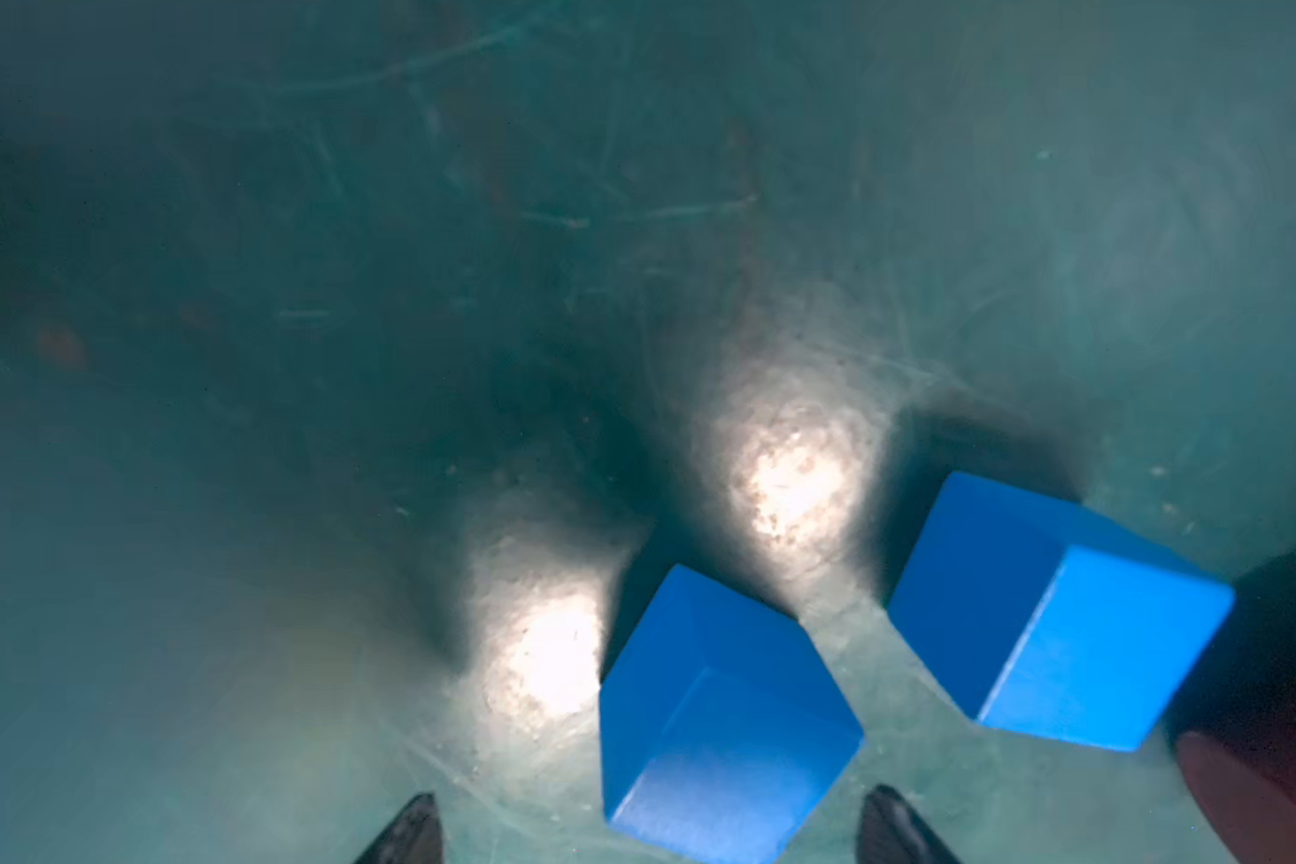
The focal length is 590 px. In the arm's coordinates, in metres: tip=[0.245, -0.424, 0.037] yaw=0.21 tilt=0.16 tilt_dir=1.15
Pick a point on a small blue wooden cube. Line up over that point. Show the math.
Small blue wooden cube: pixel (729, 721)
Where the gripper would land: (645, 823)
Gap right in the picture ≈ 0.012 m
Gap up in the picture ≈ 0.018 m
Picture right, in the arm's axes = (cos(yaw), sin(yaw)) = (cos(0.21), sin(0.21)) = (0.978, 0.208)
Picture up, in the arm's axes = (-sin(yaw), cos(yaw)) = (-0.208, 0.978)
Move = gap right * picture right + gap up * picture up = 0.012 * (0.978, 0.208) + 0.018 * (-0.208, 0.978) = (0.008, 0.020) m
Target = tip + move = (0.245, -0.424) + (0.008, 0.020) = (0.253, -0.404) m
Distance to move = sqrt(0.008^2 + 0.020^2) = 0.022 m
Lined up to begin with (within 0.02 m)? 0.022 >= 0.02, so no
